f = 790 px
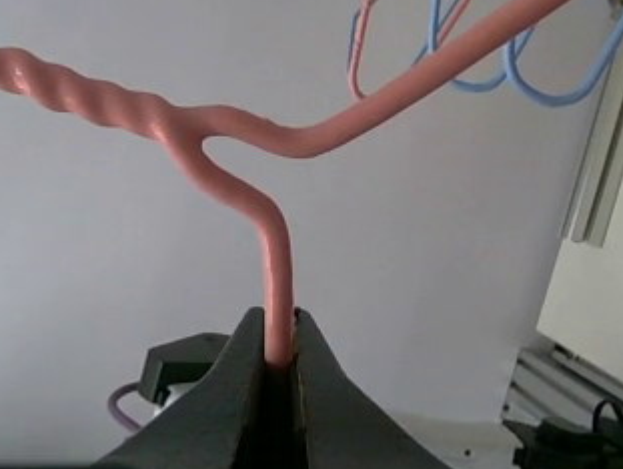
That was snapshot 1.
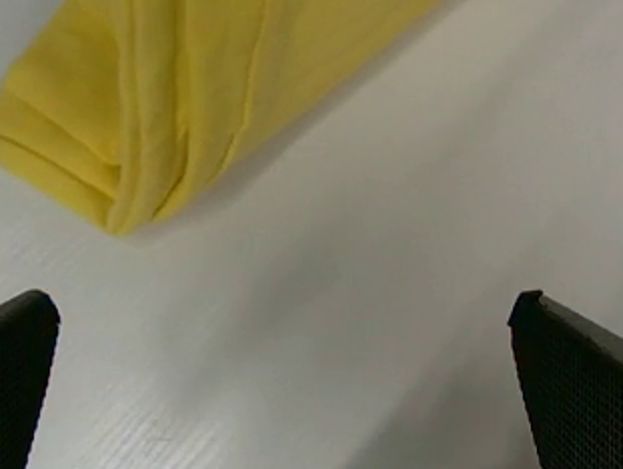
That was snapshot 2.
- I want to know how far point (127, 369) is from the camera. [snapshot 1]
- approx. 86.8 centimetres
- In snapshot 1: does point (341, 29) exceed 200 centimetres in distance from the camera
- no
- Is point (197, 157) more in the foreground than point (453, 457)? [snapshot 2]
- yes
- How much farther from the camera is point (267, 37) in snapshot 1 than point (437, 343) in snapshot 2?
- 48.6 centimetres
